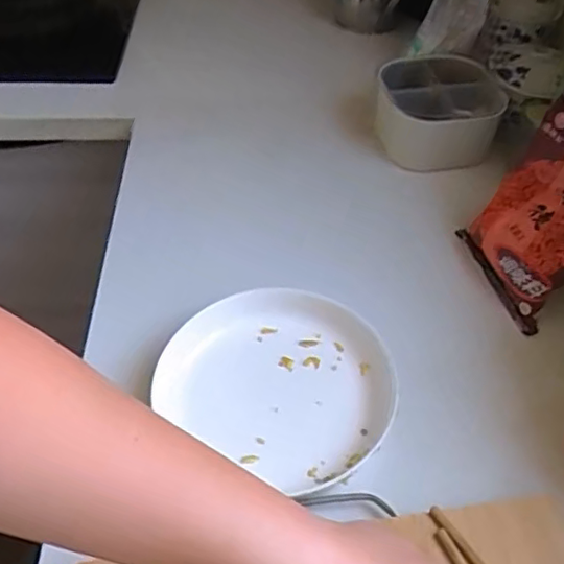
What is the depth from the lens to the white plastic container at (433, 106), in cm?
78.0
